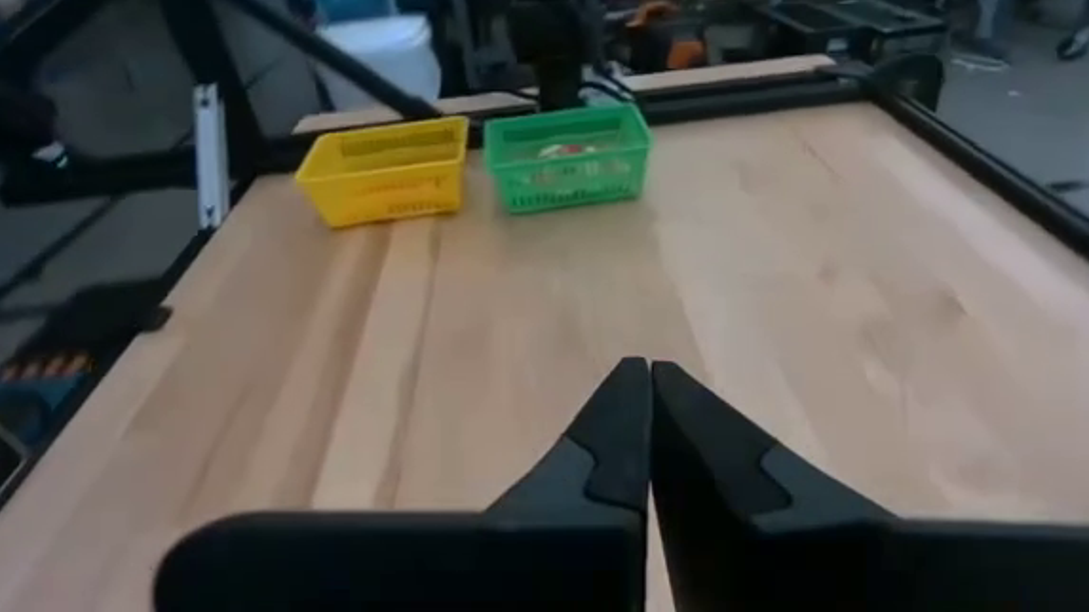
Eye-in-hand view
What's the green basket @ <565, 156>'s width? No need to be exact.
Close to 5 inches.
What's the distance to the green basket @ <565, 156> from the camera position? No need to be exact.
Maybe 21 inches.
